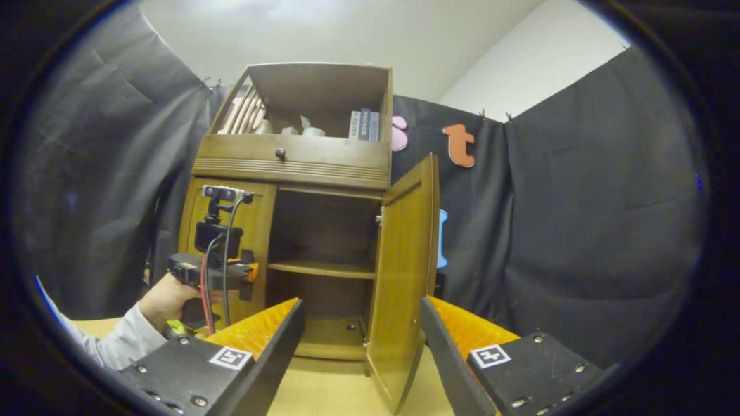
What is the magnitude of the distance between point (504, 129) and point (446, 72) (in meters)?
1.36

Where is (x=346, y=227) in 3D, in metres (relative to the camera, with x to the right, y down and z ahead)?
(-0.090, 0.084, 0.855)

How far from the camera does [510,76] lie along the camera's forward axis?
3.940 ft

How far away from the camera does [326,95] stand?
2.864ft

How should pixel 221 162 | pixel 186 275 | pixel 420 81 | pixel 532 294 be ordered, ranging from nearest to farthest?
pixel 186 275 → pixel 221 162 → pixel 532 294 → pixel 420 81

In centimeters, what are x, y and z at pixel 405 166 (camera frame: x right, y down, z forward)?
(16.3, -21.6, 100.3)

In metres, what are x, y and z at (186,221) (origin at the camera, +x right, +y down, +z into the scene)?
(-0.499, 0.043, 0.469)

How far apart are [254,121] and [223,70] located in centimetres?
177.6

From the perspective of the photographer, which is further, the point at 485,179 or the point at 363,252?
the point at 485,179

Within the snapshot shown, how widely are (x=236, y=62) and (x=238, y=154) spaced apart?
7.014 ft

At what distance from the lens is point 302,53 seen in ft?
5.47

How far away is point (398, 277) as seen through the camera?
36.3 centimetres

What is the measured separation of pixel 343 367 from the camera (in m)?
0.52

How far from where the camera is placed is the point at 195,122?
2.721ft

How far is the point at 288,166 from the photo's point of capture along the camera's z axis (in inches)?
20.75

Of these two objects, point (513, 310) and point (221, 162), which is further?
point (513, 310)

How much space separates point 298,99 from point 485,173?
1007 millimetres

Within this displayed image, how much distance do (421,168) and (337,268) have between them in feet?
1.32

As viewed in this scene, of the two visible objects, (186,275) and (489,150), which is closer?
(186,275)

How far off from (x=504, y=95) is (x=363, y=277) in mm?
1696

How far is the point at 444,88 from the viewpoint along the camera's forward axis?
86.41 inches

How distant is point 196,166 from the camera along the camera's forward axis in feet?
1.59

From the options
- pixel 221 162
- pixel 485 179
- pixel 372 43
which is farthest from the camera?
pixel 372 43
